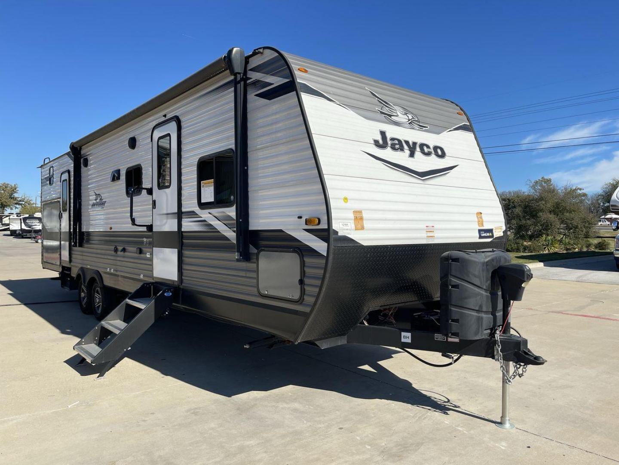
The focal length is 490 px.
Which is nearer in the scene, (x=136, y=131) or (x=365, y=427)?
(x=365, y=427)

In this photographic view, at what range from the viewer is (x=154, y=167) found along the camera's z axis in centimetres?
620

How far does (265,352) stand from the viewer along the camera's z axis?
6.24 m

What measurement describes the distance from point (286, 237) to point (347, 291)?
69cm

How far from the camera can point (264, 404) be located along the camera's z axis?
4.62 meters

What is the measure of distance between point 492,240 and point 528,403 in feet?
5.90

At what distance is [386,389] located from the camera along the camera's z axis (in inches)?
197

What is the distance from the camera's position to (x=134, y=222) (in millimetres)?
6691

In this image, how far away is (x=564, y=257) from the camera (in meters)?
20.0

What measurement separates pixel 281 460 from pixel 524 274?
2.31 metres

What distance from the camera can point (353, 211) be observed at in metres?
4.05

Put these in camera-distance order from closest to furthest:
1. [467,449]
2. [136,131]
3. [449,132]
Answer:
1. [467,449]
2. [449,132]
3. [136,131]

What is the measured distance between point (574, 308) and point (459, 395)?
6.08 m

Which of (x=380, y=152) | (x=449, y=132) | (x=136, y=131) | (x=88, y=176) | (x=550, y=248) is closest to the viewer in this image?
(x=380, y=152)

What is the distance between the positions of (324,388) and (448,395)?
4.03 ft

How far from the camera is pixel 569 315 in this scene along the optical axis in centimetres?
889

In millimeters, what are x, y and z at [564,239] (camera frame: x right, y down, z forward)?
(12176, 318, 23406)

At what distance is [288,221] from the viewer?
13.7 ft

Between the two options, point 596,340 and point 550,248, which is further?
point 550,248

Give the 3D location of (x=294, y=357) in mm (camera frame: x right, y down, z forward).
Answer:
(-183, 1542, 6055)

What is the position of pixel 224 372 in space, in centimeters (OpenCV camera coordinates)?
(-97, 158, 555)

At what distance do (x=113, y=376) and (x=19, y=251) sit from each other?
90.2 ft

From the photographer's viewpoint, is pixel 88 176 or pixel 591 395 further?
pixel 88 176
